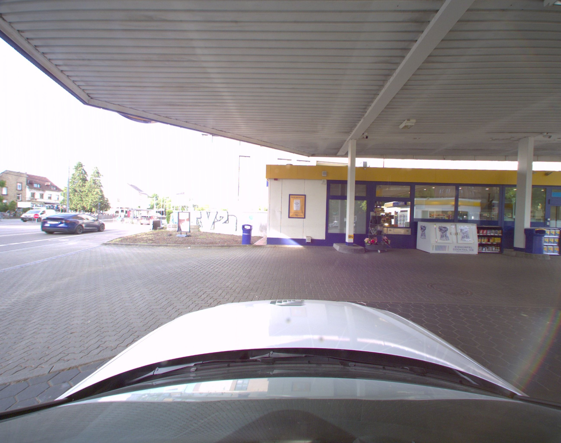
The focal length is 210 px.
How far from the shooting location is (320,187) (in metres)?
9.35

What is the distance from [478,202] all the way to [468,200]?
497 mm

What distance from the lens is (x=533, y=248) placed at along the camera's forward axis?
7.79m

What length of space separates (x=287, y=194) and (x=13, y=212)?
5843 cm

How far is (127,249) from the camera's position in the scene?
962cm

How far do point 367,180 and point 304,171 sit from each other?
275 cm

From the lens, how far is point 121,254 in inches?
338

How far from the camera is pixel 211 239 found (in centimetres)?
1159

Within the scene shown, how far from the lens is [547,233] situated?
8.55 meters

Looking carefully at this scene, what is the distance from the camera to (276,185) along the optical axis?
9394 millimetres

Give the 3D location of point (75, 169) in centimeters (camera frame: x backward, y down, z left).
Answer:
(-6276, -1494, 6254)

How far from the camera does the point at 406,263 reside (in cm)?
654

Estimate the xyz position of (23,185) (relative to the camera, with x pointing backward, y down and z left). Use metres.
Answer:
(-61.16, -10.01, 75.90)

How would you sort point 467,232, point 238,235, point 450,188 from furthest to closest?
point 238,235
point 450,188
point 467,232

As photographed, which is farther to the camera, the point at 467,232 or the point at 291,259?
the point at 467,232

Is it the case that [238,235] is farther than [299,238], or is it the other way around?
[238,235]

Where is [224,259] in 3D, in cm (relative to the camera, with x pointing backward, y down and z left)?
(-711, 130, 203)

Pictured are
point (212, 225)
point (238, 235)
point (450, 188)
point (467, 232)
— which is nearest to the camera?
point (467, 232)

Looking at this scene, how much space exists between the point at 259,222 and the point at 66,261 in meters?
9.22

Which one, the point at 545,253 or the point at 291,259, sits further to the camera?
the point at 545,253

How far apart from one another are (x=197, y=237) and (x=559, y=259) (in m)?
16.0

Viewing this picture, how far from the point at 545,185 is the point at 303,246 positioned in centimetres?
1062

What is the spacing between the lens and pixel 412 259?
707 cm
